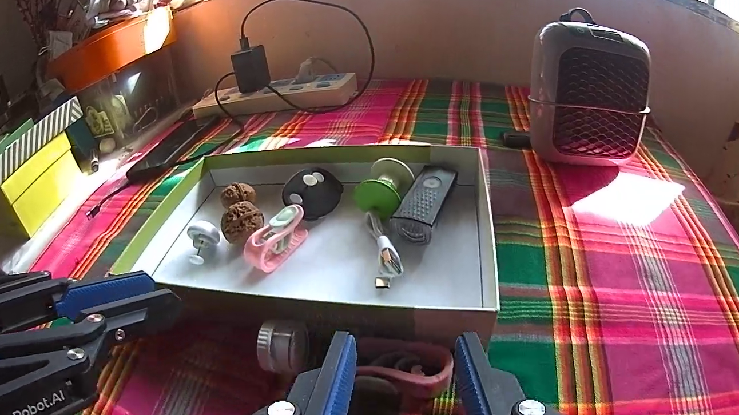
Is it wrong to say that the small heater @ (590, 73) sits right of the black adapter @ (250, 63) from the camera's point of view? no
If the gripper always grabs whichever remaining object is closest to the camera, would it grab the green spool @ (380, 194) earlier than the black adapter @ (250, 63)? yes
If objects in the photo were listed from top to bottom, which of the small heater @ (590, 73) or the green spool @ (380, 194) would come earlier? the small heater
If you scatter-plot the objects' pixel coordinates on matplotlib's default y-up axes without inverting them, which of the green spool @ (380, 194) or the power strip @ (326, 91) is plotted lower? the power strip
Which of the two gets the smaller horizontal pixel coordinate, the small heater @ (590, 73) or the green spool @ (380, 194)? the green spool
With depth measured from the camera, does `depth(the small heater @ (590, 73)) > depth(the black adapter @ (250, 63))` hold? no
